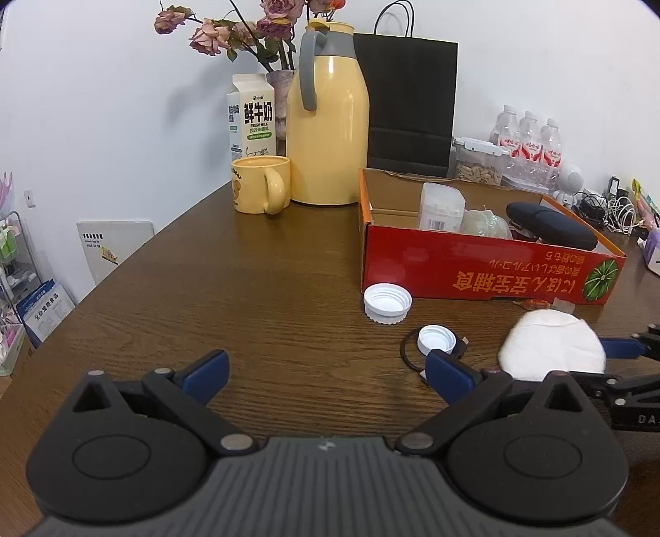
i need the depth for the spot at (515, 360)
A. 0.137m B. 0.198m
B
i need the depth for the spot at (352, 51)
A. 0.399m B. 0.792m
A
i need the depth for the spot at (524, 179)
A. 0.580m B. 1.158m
A
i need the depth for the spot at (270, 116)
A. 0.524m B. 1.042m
A
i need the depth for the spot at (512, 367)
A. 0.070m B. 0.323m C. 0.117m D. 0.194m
D
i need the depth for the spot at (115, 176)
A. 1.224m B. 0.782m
B
